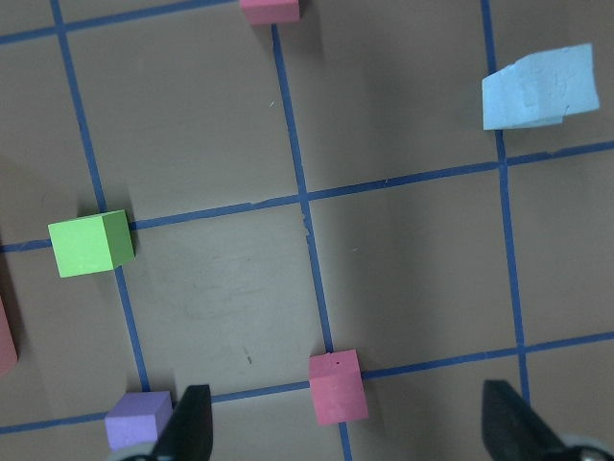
Report the depth value at the surface at (404, 447). Use cm.
Approx. 55.9 cm
Where along the depth axis is the surface at (472, 120), counting from the camera? Use cm.
Approx. 50.7 cm
Work out how far the surface at (404, 447) is from the surface at (82, 286). Use cm.
Approx. 44.2 cm
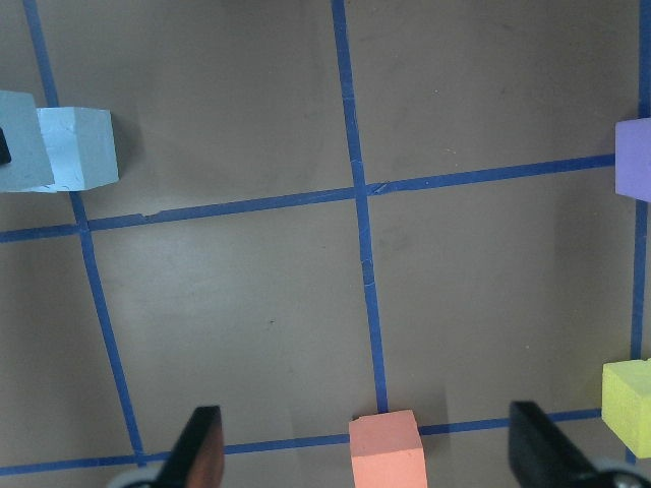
Report the depth value at the surface at (32, 211). Use cm.
Approx. 41.2 cm
Where along the depth axis is the surface at (91, 417), counting from the camera? Use cm.
Approx. 46.1 cm
Work out how far the surface at (322, 100) is from the surface at (109, 284). Use cm.
Approx. 25.0 cm
